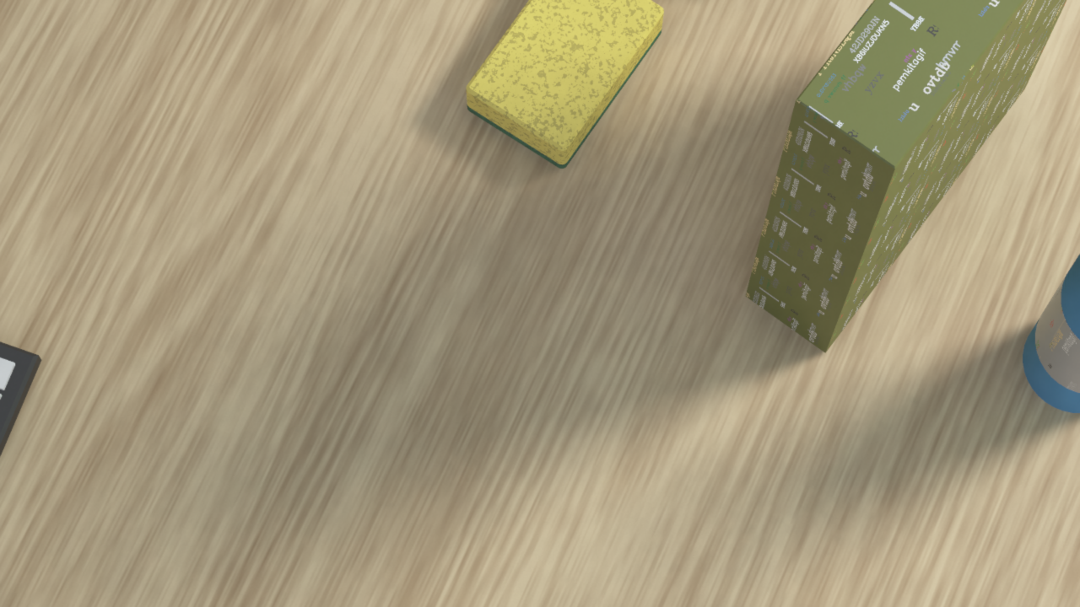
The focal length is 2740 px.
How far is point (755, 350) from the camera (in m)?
1.53
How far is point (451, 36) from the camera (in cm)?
158.1
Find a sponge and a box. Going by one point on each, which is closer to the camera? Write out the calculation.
Sponge: pixel (562, 70), depth ≈ 154.0 cm
Box: pixel (886, 147), depth ≈ 123.8 cm
Comparison: 123.8 < 154.0
Closer: box
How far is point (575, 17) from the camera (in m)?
1.55
